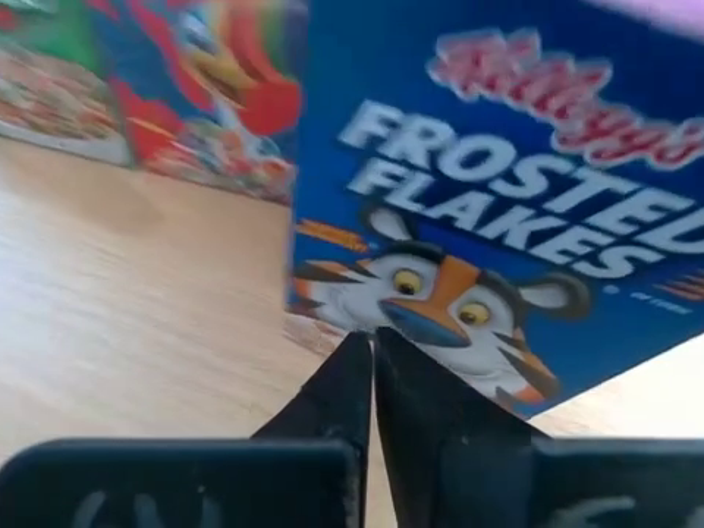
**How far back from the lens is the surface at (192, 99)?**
13.9 cm

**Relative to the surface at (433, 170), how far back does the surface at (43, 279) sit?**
7.1 cm

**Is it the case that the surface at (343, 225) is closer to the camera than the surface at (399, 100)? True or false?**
false

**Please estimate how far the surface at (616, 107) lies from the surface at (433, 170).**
2.6 cm

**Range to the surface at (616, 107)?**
5.6 cm

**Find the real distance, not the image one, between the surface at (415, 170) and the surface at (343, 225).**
2.3 cm

